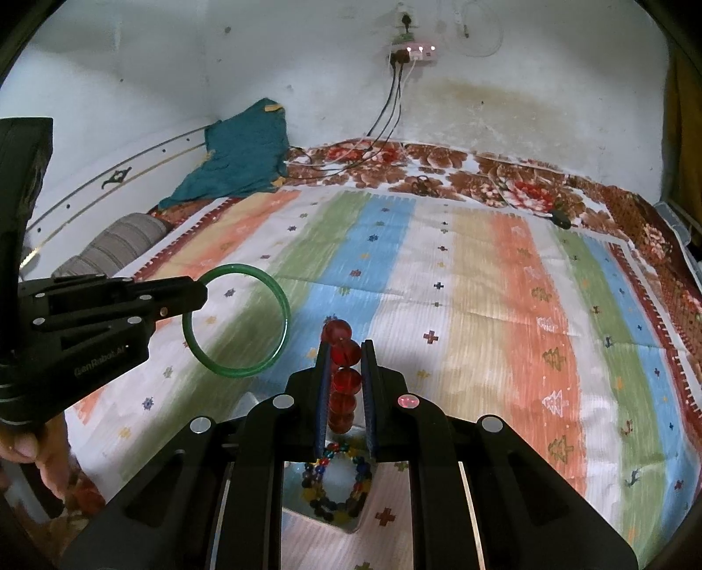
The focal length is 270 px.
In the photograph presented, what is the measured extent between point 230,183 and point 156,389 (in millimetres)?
738

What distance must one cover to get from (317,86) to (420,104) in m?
0.412

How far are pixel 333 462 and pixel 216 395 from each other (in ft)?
0.542

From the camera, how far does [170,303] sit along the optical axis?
0.121 meters

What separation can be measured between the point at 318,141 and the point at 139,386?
3.506 ft

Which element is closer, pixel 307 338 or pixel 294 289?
pixel 307 338

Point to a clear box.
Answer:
[303, 504]

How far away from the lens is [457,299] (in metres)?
0.395

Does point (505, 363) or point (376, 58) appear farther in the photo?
point (376, 58)

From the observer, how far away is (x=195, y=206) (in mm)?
774

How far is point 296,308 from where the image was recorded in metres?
0.408

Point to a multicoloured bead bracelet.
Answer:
[317,478]

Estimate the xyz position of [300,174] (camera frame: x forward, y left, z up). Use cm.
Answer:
(87.9, 17.5, 39.2)

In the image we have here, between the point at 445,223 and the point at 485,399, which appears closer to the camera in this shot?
the point at 485,399

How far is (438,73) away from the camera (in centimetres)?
69.0

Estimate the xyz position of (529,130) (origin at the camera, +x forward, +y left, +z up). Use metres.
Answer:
(0.687, -0.643, 0.560)

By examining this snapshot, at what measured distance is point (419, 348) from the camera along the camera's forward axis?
0.335 meters

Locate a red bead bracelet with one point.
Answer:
[344,382]

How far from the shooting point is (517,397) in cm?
26.3

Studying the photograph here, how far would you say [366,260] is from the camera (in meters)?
0.494
